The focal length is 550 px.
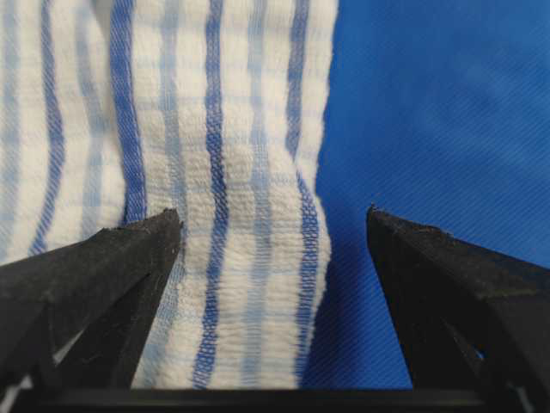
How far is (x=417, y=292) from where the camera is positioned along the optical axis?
123 millimetres

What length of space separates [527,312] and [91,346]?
9.5cm

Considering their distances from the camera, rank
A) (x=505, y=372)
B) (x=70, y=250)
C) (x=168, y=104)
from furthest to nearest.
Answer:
(x=168, y=104), (x=70, y=250), (x=505, y=372)

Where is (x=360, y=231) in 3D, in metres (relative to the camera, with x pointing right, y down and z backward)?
(0.030, 0.009, -0.175)

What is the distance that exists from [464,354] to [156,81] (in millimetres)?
113

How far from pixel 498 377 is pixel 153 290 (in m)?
0.088

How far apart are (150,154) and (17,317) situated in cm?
8.4

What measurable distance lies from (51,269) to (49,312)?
0.059 ft

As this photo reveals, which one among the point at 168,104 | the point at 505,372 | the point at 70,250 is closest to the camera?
the point at 505,372

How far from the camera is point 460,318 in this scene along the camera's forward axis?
0.321ft

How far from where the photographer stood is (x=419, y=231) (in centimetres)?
13.4

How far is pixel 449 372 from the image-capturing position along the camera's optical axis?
0.400 feet

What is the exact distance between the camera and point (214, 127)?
0.537ft

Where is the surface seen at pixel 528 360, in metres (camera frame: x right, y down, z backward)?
(0.042, 0.025, -0.087)

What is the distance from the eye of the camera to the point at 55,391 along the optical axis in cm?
9.2

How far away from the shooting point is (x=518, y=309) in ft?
0.293

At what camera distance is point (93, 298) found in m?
0.107

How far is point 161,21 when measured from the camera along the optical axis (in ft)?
0.539

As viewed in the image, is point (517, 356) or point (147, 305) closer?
point (517, 356)

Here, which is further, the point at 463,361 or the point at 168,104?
the point at 168,104

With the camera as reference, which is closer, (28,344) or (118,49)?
(28,344)

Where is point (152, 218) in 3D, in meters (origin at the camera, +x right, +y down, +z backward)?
(-0.032, 0.004, -0.153)

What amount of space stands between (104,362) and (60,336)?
0.035m
